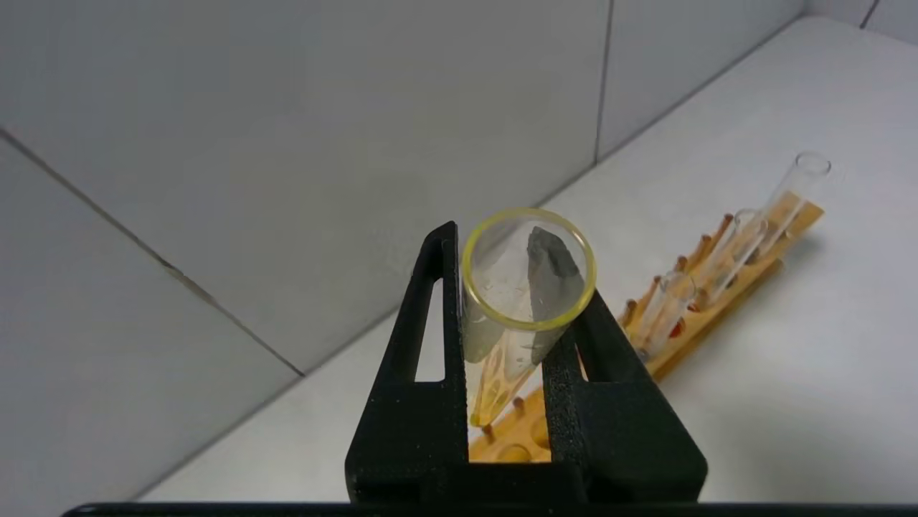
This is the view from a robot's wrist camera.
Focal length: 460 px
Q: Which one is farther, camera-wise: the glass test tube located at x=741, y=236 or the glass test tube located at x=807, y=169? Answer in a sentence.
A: I'd go with the glass test tube located at x=807, y=169.
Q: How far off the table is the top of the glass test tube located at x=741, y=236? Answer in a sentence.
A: It reaches 92 millimetres.
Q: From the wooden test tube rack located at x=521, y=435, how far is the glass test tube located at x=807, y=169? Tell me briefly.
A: Looks like 439 millimetres.
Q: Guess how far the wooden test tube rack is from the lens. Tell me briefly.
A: 320 millimetres or so.
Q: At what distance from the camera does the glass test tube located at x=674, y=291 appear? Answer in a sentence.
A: I'd estimate 332 millimetres.
